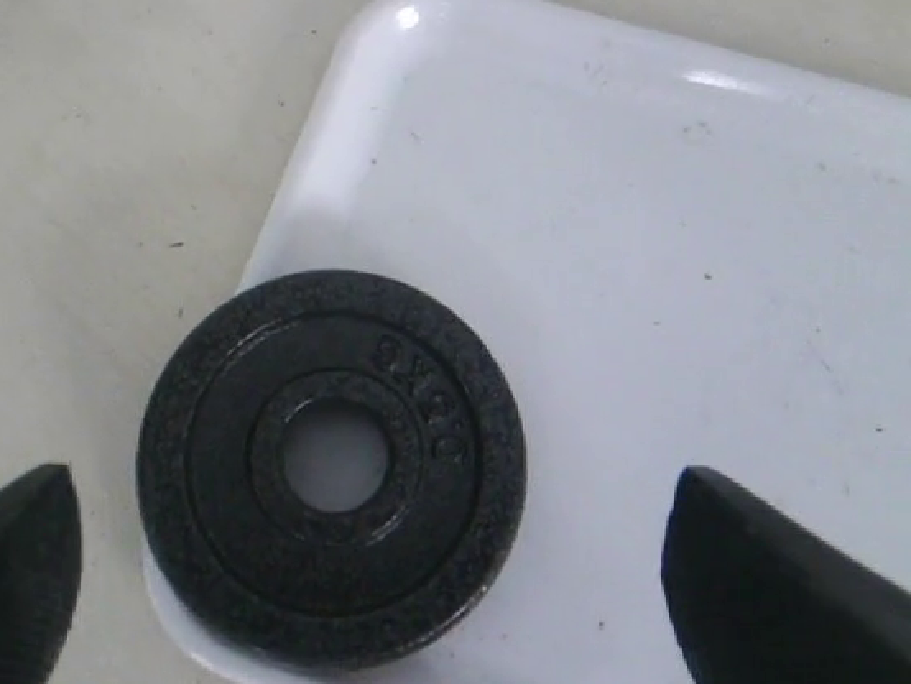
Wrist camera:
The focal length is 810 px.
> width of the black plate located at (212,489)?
Roughly 8.9 cm.
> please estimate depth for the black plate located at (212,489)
Roughly 18.7 cm from the viewpoint.
